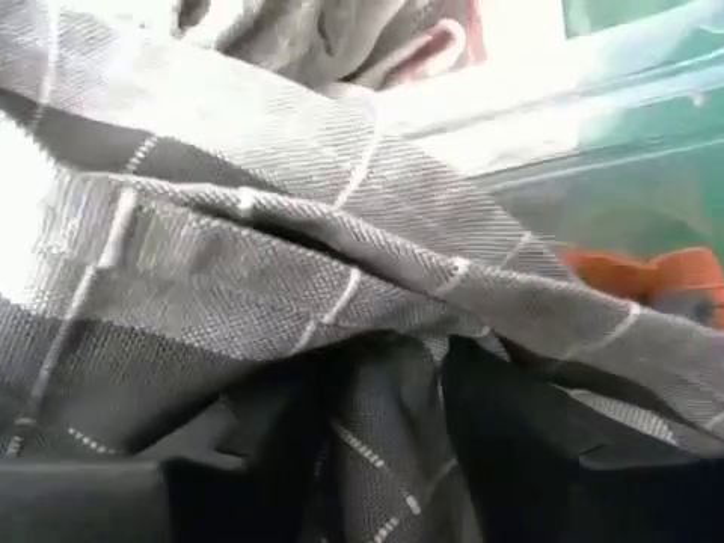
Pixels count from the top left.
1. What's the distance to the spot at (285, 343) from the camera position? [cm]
Approximately 7.8cm.
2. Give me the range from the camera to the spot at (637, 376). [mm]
Approximately 93mm.
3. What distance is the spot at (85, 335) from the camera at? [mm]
Approximately 71mm.
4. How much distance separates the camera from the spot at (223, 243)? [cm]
Approximately 6.9cm.
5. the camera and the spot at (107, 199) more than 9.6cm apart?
No.
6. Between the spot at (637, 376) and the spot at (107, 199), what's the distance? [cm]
Approximately 9.5cm.
